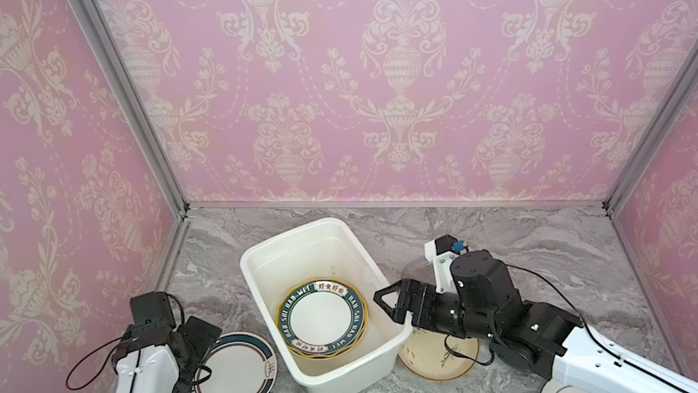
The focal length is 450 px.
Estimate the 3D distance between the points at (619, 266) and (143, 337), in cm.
105.2
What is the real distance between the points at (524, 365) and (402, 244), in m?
0.64
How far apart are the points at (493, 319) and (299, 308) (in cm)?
52.7
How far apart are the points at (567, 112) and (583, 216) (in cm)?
31.0
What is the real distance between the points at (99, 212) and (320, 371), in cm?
57.4
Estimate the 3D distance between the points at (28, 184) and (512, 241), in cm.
101.5
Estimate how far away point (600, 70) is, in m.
0.97
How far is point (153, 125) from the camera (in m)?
1.07
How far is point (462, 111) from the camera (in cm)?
104.4
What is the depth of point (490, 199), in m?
1.27
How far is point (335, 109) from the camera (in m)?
1.05
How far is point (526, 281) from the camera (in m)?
1.08
